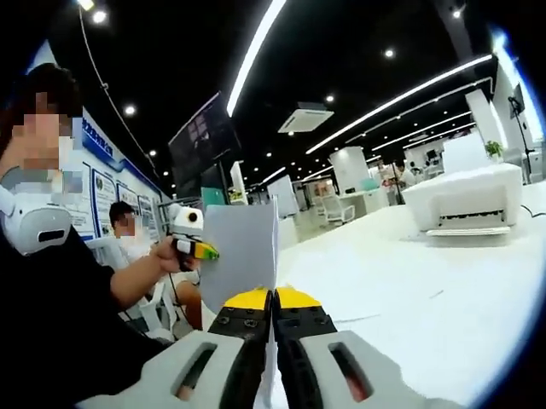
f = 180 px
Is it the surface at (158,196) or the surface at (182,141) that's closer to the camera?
surface at (182,141)
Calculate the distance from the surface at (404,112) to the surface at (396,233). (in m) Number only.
5.3
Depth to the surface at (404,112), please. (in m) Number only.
3.5
